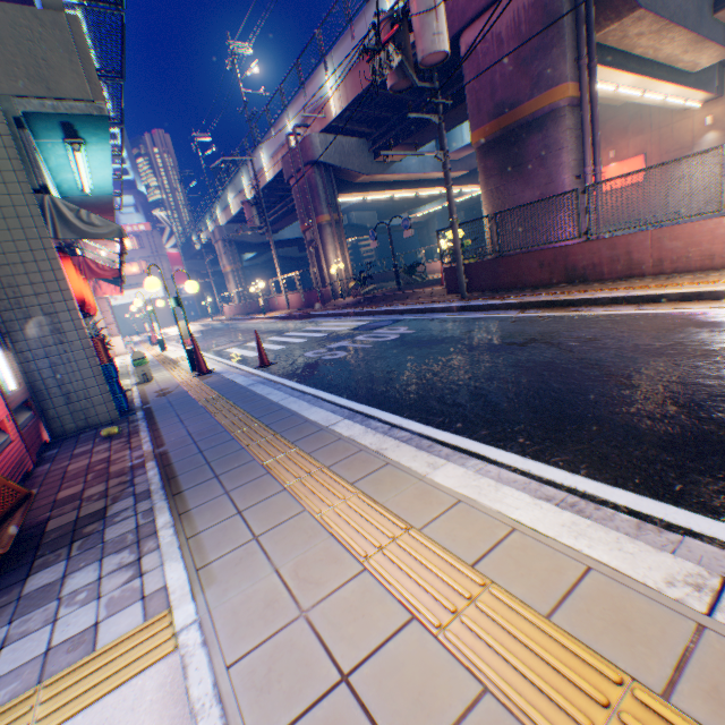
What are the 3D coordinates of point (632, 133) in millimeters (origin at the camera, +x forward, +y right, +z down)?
(22062, 16443, -13961)

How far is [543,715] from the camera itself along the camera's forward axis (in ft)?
3.48

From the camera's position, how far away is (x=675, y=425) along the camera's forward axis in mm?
2725

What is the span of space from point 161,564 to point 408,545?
144 cm

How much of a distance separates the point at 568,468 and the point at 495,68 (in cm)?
1294

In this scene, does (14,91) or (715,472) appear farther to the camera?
(14,91)

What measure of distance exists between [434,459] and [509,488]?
0.58 meters

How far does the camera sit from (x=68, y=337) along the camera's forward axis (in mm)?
5055

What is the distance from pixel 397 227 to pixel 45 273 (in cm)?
5193

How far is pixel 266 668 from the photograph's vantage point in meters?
1.36

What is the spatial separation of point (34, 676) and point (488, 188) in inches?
554

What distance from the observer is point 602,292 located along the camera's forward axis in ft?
24.5

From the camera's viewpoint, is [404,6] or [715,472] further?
[404,6]

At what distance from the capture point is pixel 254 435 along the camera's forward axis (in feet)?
12.1

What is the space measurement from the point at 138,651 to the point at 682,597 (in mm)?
2151

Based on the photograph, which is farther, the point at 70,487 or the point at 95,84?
the point at 95,84

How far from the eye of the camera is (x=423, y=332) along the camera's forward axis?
8375 millimetres

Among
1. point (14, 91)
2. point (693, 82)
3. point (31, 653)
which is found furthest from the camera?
point (693, 82)

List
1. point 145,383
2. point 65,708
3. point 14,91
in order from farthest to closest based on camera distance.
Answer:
point 145,383 → point 14,91 → point 65,708

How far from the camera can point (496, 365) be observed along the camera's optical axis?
4965mm

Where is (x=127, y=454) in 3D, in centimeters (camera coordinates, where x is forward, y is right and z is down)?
(395, -256, 101)

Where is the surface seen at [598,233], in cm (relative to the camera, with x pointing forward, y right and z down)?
(852, 555, -302)

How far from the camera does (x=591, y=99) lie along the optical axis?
32.8 feet
